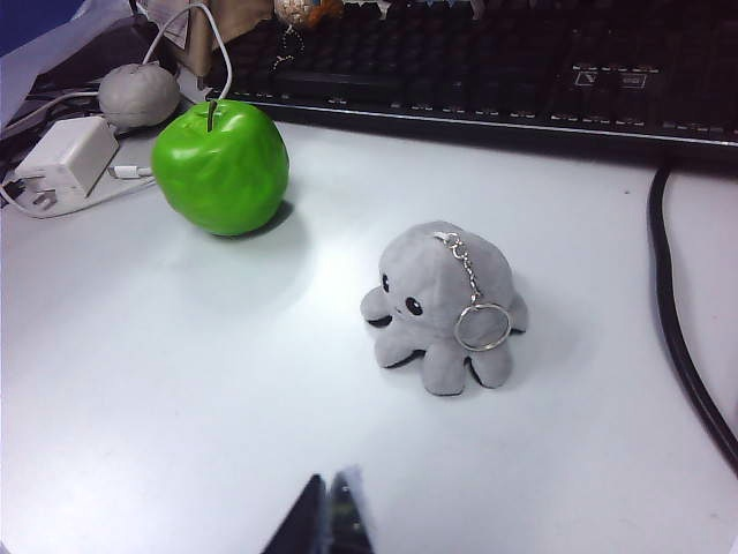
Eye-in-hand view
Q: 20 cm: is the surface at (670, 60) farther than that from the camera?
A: Yes
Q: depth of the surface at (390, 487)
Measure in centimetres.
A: The camera is 21.8 cm from the surface at (390, 487).
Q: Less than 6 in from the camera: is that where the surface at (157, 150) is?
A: No
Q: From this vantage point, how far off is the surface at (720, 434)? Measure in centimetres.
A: The camera is 20.8 cm from the surface at (720, 434).
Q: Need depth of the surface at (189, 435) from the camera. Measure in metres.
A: It's 0.249 m away.
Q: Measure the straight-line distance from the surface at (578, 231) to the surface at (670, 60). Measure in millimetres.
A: Around 132 mm, point to point.
